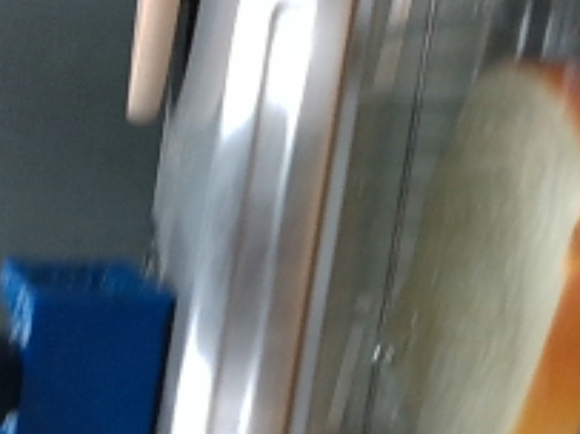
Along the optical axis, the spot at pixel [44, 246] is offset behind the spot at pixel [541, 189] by 11.8 inches.
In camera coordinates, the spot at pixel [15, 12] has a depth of 19.2 inches.
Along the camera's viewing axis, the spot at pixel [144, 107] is 12.4 inches out.
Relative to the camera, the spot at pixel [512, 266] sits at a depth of 9.9 inches.
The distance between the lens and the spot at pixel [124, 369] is 9.9 inches.
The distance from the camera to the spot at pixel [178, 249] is 10.0 inches.
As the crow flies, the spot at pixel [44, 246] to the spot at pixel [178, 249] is 12.2 inches.
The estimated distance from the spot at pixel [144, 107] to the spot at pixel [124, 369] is 4.1 inches.
